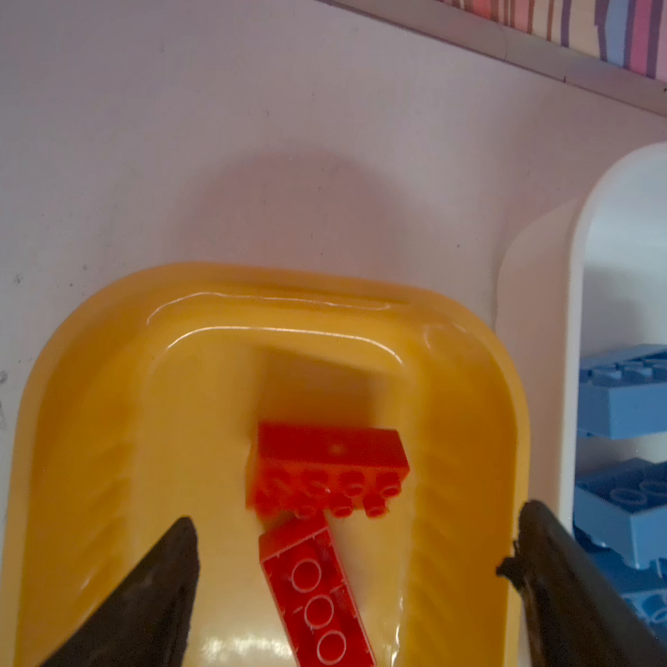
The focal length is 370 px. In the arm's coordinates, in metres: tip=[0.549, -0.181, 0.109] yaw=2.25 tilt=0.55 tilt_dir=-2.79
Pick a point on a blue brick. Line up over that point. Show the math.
Blue brick: pixel (650, 510)
Going straight down, the gripper lands at: (295, 474)
Offset right in the picture ≈ 0.144 m
Offset up in the picture ≈ -0.017 m
Picture right, in the arm's axes = (cos(yaw), sin(yaw)) = (cos(2.25), sin(2.25)) = (-0.628, 0.778)
Picture up, in the arm's axes = (-sin(yaw), cos(yaw)) = (-0.778, -0.628)
Move = offset right · picture right + offset up · picture up = 0.144 · (-0.628, 0.778) + (-0.017) · (-0.778, -0.628) = (-0.077, 0.123) m
Goal = tip + move = (0.549, -0.181) + (-0.077, 0.123) = (0.472, -0.058) m
Distance to move = √((-0.077)² + 0.123²) = 0.145 m
Lined up before moving (within 0.02 m)? 0.145 ≥ 0.02, so no
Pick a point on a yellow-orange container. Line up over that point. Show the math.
Yellow-orange container: pixel (198, 351)
Going straight down, the gripper lands at: (295, 474)
Offset right in the picture ≈ -0.042 m
Offset up in the picture ≈ 0.045 m
Picture right, in the arm's axes = (cos(yaw), sin(yaw)) = (cos(2.25), sin(2.25)) = (-0.628, 0.778)
Picture up, in the arm's axes = (-sin(yaw), cos(yaw)) = (-0.778, -0.628)
Move = offset right · picture right + offset up · picture up = -0.042 · (-0.628, 0.778) + 0.045 · (-0.778, -0.628) = (-0.009, -0.061) m
Goal = tip + move = (0.549, -0.181) + (-0.009, -0.061) = (0.540, -0.242) m
Distance to move = √((-0.009)² + (-0.061)²) = 0.062 m
Lined up before moving (within 0.02 m)? 0.062 ≥ 0.02, so no
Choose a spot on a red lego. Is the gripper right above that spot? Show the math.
Red lego: pixel (298, 557)
Going straight down, the gripper lands at: (295, 474)
Offset right in the picture ≈ 0.002 m
Offset up in the picture ≈ -0.037 m
Picture right, in the arm's axes = (cos(yaw), sin(yaw)) = (cos(2.25), sin(2.25)) = (-0.628, 0.778)
Picture up, in the arm's axes = (-sin(yaw), cos(yaw)) = (-0.778, -0.628)
Move = offset right · picture right + offset up · picture up = 0.002 · (-0.628, 0.778) + (-0.037) · (-0.778, -0.628) = (0.028, 0.025) m
Goal = tip + move = (0.549, -0.181) + (0.028, 0.025) = (0.577, -0.156) m
Distance to move = √(0.028² + 0.025²) = 0.038 m
Lined up (within 0.02 m)? 0.038 ≥ 0.02, so no
